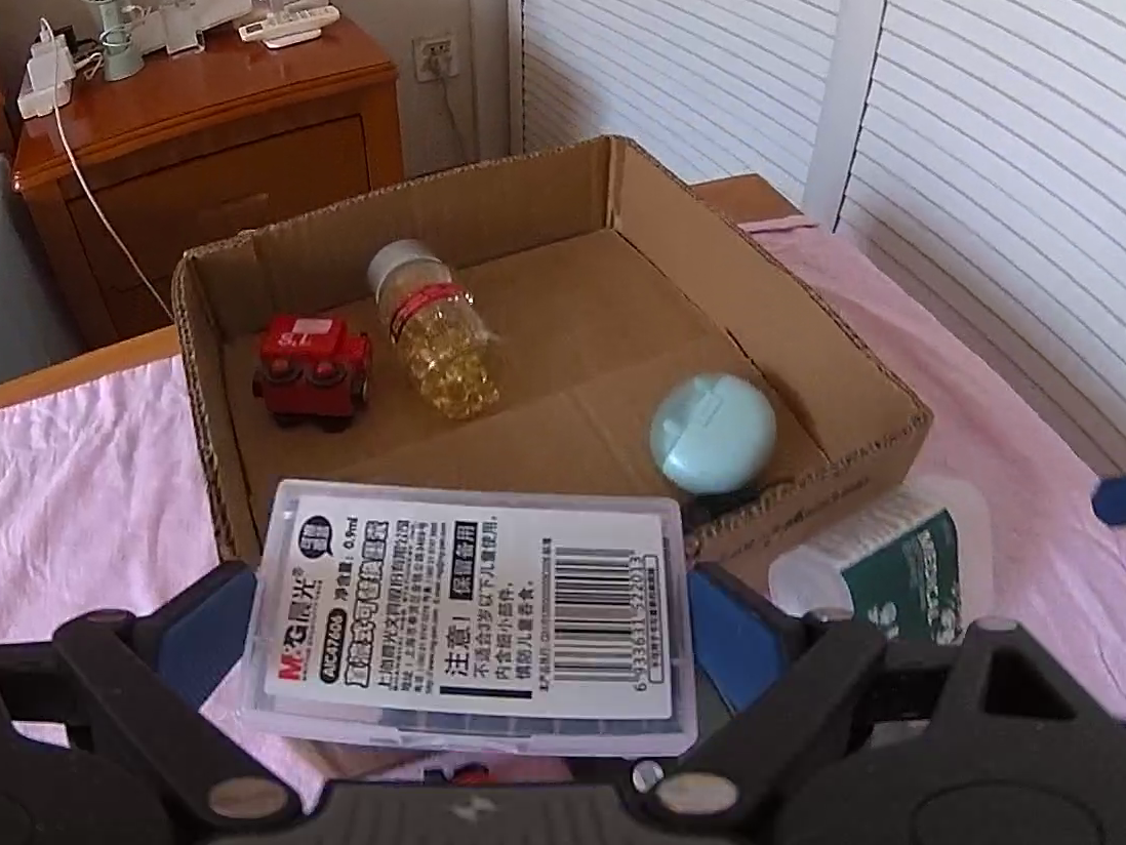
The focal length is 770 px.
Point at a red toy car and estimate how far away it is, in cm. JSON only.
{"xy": [315, 370], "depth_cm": 33.3}
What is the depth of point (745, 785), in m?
0.059
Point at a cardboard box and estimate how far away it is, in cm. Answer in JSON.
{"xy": [860, 359], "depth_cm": 27.9}
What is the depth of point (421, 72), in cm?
130.5
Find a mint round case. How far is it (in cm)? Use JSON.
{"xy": [713, 433], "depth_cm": 30.2}
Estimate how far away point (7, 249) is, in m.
0.734
